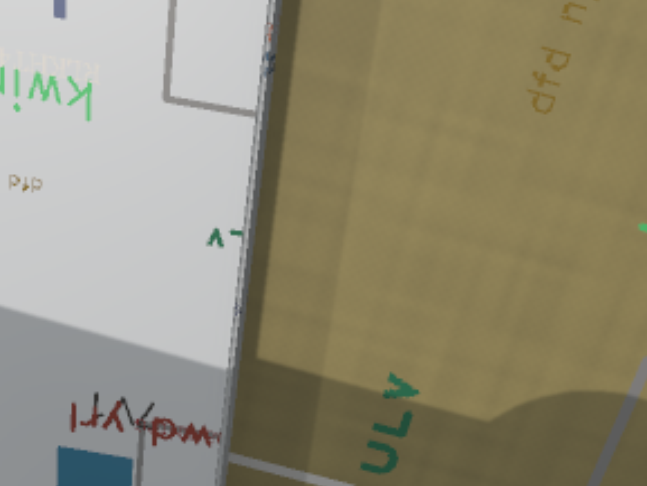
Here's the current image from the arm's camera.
**Depth reading at the spot at x=410, y=287?**
17.0cm.

**Where along the depth axis is the spot at x=507, y=278, counting from the camera?**
The depth is 16.7cm.

**Give me the direct distance from the spot at x=630, y=97 to the spot at x=551, y=298.**
I'd say 4.4cm.

**Straight-line distance, the spot at x=502, y=310 to the spot at x=507, y=278?**
I'd say 0.7cm.

**How far away from the viewer does the spot at x=502, y=310 sit?**
I'd say 16.9cm.

**Estimate depth: the spot at x=551, y=298.**
Looks like 16.7cm.

**how far away is the spot at x=233, y=375 from the spot at x=50, y=21**
Approximately 8.0cm.

**What is the depth value of the spot at x=233, y=375?**
That's 17.5cm.

